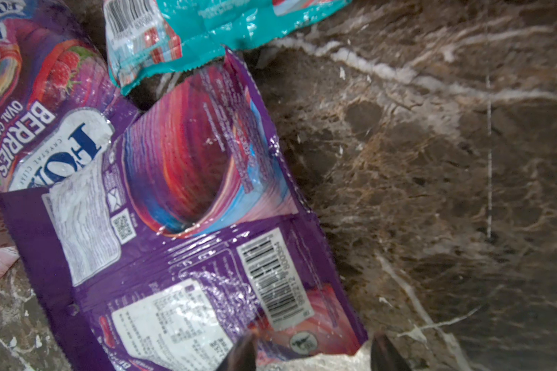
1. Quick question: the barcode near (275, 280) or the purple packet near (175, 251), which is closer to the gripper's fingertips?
the barcode
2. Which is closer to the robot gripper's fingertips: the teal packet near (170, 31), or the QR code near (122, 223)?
the QR code
